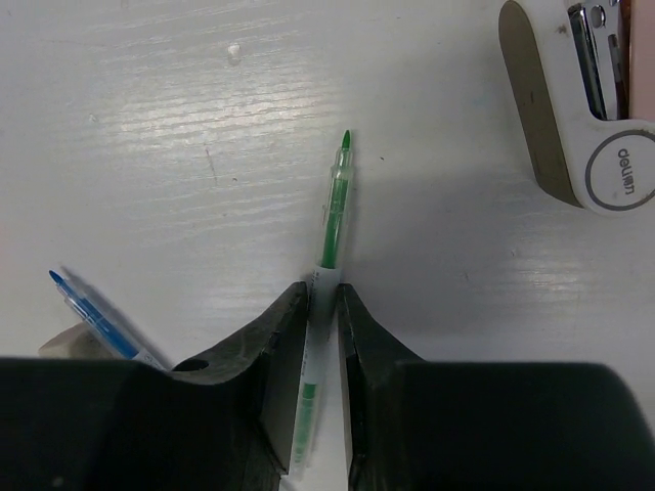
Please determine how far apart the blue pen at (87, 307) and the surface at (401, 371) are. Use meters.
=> ~0.16m.
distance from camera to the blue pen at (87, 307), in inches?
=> ~6in.
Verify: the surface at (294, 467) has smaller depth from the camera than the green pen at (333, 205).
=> No.
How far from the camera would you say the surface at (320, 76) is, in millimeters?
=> ~127mm.
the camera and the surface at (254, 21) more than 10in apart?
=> No.
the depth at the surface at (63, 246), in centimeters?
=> ~15cm.
